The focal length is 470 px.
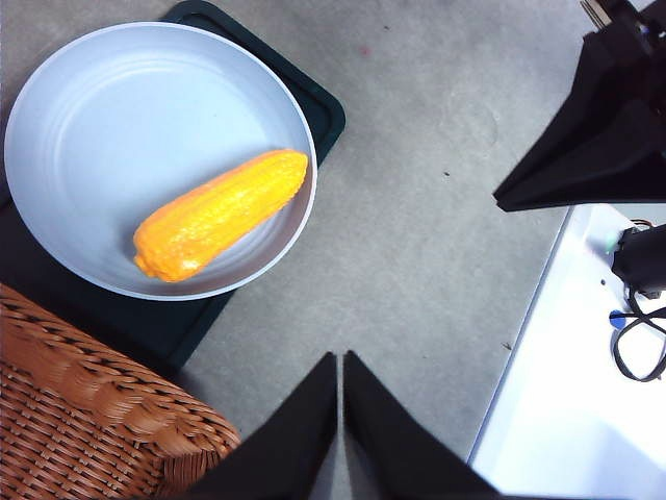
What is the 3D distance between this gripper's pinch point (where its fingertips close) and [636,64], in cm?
16.6

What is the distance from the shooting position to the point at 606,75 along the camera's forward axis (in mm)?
191

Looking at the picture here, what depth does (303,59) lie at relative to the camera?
1.356 ft

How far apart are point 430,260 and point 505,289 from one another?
0.078 meters

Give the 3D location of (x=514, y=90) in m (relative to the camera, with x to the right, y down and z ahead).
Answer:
(0.178, -0.164, 0.486)

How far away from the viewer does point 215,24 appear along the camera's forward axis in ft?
1.279

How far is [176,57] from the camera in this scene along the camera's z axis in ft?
1.196

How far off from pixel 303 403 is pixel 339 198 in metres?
0.313

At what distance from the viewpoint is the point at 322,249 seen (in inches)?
14.97

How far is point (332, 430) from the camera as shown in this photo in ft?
0.350

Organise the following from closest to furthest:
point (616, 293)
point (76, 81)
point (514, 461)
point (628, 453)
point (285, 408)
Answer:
point (285, 408) → point (76, 81) → point (514, 461) → point (628, 453) → point (616, 293)

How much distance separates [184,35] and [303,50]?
104 mm

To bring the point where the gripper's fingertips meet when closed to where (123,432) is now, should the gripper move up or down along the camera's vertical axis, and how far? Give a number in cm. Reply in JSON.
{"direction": "down", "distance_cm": 8.1}

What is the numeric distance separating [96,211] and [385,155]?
23.5 cm

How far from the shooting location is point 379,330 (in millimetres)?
381

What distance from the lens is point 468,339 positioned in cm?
40.7

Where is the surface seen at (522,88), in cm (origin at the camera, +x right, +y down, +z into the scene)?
(18.8, -16.8, 49.1)

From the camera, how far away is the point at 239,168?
345 mm

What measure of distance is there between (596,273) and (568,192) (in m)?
0.303

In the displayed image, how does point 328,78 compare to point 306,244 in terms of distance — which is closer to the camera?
point 306,244

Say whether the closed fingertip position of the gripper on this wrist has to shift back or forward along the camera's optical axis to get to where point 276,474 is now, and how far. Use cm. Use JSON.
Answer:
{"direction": "back", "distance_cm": 5.2}

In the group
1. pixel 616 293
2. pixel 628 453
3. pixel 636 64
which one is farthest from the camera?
pixel 616 293

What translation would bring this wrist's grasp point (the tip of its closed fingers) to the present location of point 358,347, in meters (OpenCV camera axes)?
(0.013, 0.047, 0.249)

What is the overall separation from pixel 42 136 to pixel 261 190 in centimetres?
15.2

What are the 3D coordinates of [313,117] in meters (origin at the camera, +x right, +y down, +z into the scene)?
(-0.023, -0.113, 0.401)

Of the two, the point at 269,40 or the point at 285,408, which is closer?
the point at 285,408

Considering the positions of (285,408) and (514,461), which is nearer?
(285,408)
